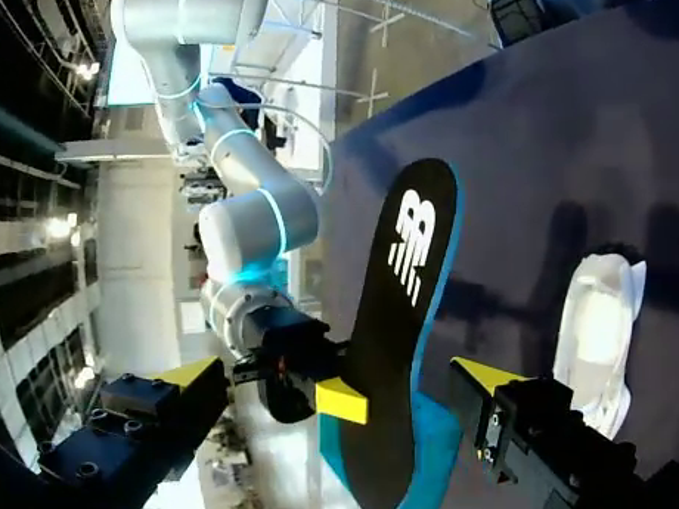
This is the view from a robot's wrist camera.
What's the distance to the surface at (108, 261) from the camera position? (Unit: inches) Maybe 245.9 inches.
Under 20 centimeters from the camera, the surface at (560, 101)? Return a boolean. False
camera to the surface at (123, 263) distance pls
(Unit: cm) About 644.0 centimeters.
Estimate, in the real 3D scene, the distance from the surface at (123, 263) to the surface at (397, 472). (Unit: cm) ~829.5 centimeters
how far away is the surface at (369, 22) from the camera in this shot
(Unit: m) The surface at (369, 22) sits about 2.072 meters away.
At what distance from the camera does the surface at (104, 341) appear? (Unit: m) 6.344 meters or so.
